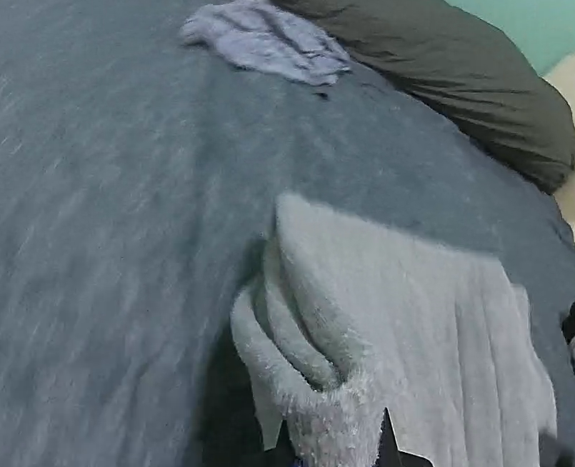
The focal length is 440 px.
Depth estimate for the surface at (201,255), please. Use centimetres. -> 28.8 cm
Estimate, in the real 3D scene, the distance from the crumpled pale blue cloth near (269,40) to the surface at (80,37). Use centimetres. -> 28.9 cm
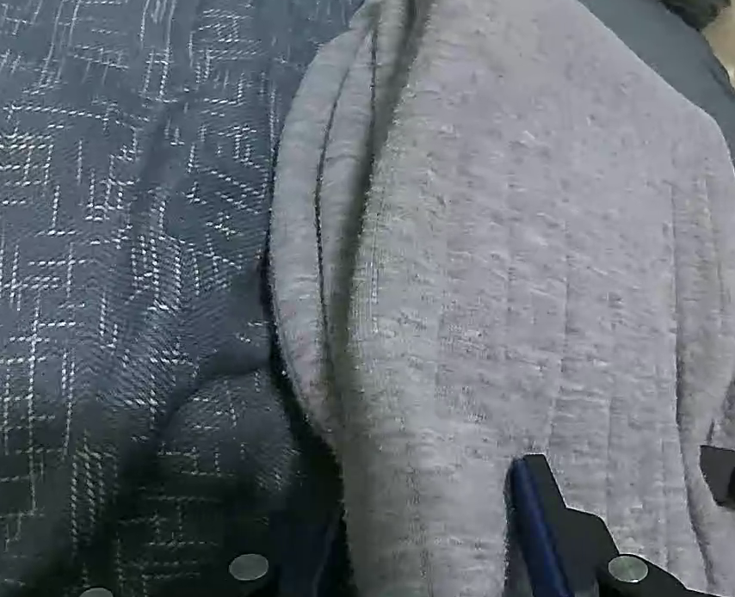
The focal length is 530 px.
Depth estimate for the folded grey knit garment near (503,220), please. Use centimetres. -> 12.5 cm
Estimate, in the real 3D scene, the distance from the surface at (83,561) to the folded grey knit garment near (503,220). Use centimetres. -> 12.1 cm
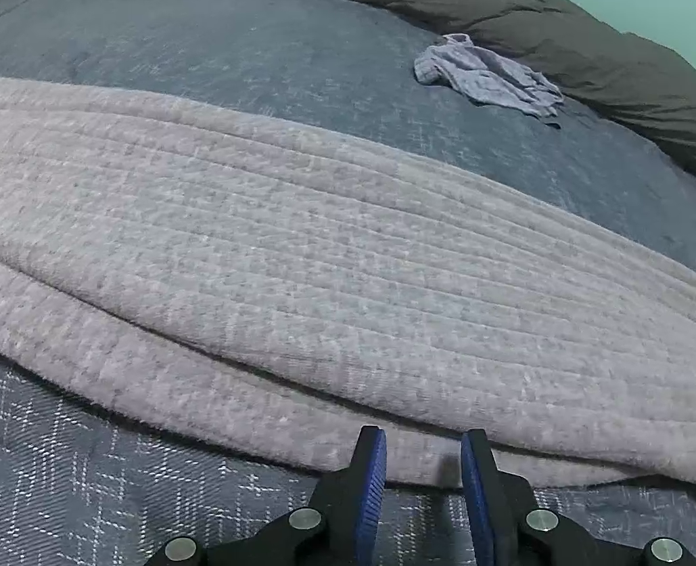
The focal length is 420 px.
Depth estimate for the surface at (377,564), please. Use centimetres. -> 12.0 cm
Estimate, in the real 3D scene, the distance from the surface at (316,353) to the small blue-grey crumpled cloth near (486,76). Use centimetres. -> 53.9 cm
